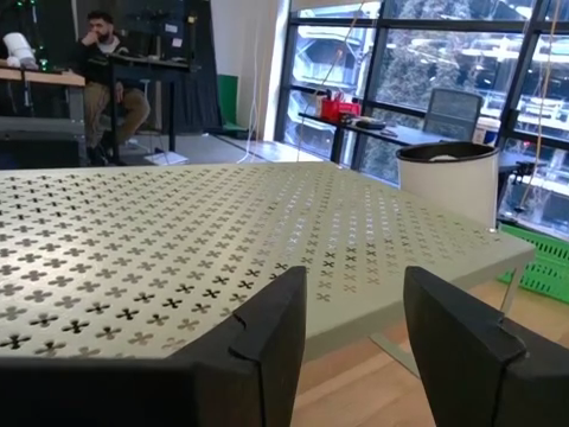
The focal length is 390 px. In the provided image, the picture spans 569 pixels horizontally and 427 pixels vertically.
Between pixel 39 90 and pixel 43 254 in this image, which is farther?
pixel 39 90

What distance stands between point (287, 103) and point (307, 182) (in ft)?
15.775

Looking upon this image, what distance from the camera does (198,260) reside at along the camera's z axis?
0.609 feet

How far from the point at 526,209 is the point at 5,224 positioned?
137.82 inches

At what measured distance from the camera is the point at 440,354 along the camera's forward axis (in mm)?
78

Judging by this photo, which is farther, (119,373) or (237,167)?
(237,167)

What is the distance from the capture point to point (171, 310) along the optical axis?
0.485ft

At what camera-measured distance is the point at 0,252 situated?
0.172 meters

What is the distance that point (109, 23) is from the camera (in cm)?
291.3

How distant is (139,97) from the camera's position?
3.232m

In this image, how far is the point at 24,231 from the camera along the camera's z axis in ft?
0.622

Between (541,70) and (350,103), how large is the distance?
1.583m

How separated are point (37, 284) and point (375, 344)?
1.004 ft

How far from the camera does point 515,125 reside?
301.8cm

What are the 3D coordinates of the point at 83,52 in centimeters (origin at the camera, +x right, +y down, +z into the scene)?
(-152.4, -122.6, 306.7)

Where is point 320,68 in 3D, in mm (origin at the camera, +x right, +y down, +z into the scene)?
(433, -1702, 4486)

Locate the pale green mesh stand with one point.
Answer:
(174, 250)

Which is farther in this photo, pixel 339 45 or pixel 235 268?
pixel 339 45
